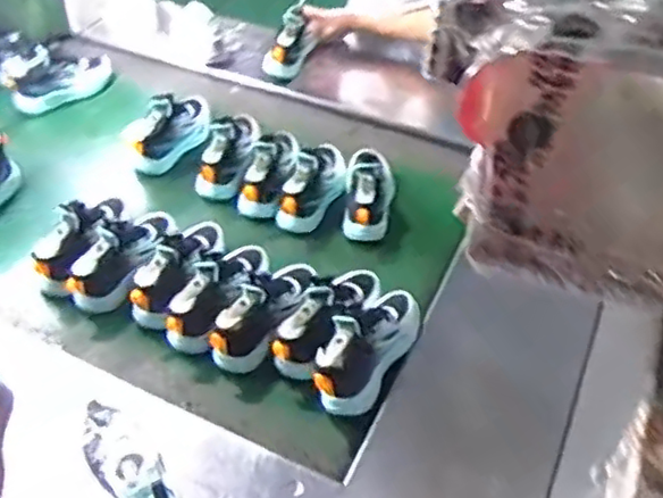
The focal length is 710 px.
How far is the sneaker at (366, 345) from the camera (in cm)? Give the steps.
Opposite edges: (403, 290), (325, 411)
Actual size parallel to the image plane ≈ 21.1 cm
Size in pixels = √((403 − 325)² + (411 − 290)²) = 144 px
Distance = focal length × actual size ÷ size in pixels = 710 × 21.1 ÷ 144 = 104.0 cm
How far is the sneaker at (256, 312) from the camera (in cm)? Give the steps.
Opposite edges: (297, 263), (231, 373)
Actual size parallel to the image plane ≈ 19.8 cm
Size in pixels = √((297 − 231)² + (373 − 263)²) = 128 px
Distance = focal length × actual size ÷ size in pixels = 710 × 19.8 ÷ 128 = 109.8 cm
